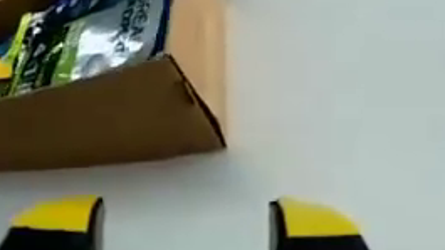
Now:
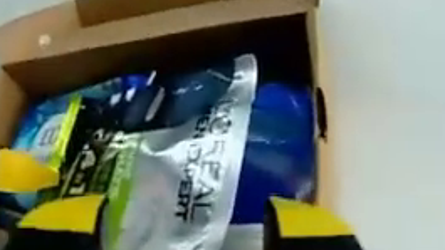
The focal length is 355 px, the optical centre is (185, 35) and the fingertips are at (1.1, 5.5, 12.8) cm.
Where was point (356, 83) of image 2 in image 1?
[246, 8]
